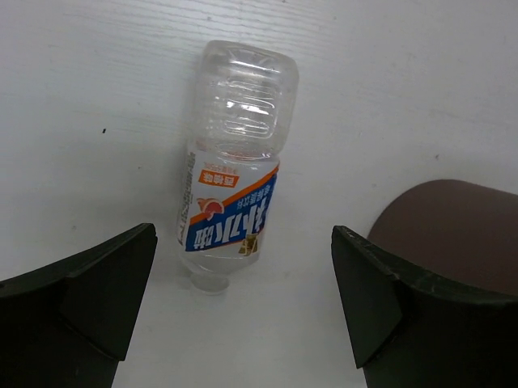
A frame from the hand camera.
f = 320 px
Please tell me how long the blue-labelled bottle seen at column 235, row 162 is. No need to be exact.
around 0.18 m
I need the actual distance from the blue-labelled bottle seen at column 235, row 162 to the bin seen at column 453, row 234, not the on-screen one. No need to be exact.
around 0.18 m
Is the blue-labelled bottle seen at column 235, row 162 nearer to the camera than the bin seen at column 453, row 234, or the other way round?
the blue-labelled bottle
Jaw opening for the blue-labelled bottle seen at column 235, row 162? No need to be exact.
around 0.06 m
